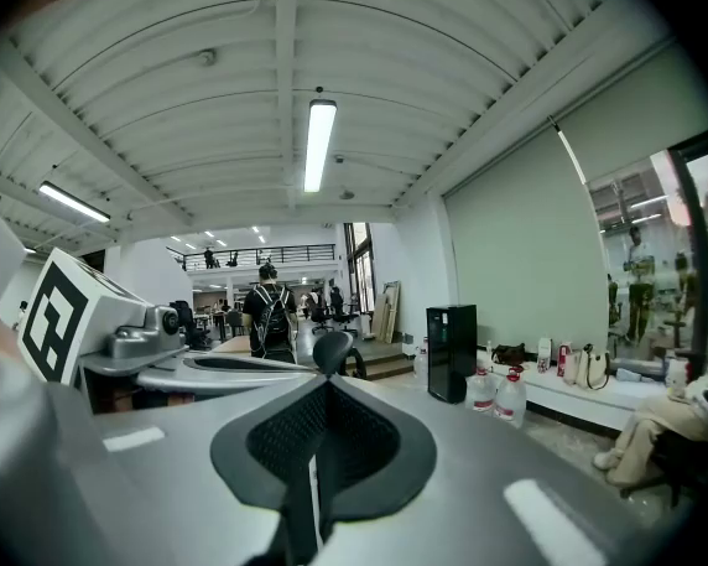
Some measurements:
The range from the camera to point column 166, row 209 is 1.86 m.
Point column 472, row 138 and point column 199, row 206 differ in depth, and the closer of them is point column 472, row 138.
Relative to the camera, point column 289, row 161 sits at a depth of 1.75 m.
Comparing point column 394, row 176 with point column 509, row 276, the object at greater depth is point column 394, row 176.
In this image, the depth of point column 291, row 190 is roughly 2.27 m.
